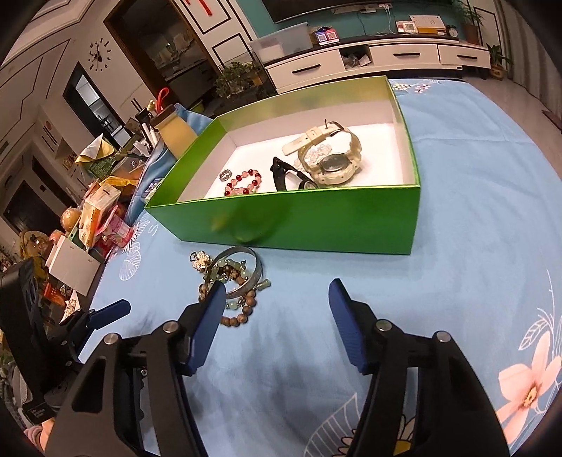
Q: Looking at this photo, would you say pixel (174, 79) is nearer to the camera than pixel (230, 121)?
A: No B: Yes
A: A
Q: Depth estimate for pixel (212, 280), please.
A: 8.1 inches B: 17.5 inches
A: A
Q: Okay, how far behind pixel (275, 383) does pixel (164, 121) sit?
A: 5.4 inches B: 9.1 inches C: 15.4 inches
A: B
